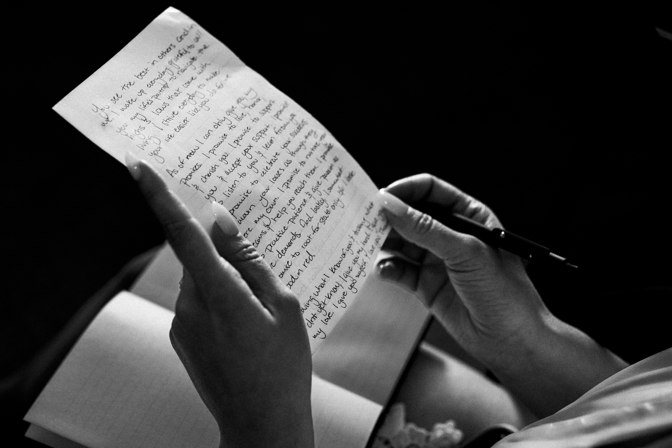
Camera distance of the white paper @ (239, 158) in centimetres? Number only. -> 42.9
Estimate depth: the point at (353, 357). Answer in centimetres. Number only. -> 51.1
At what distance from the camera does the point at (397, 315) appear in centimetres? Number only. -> 53.0
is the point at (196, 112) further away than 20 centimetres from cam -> yes
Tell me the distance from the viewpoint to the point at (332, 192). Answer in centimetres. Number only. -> 45.8
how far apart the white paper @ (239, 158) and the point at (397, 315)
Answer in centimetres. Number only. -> 17.1
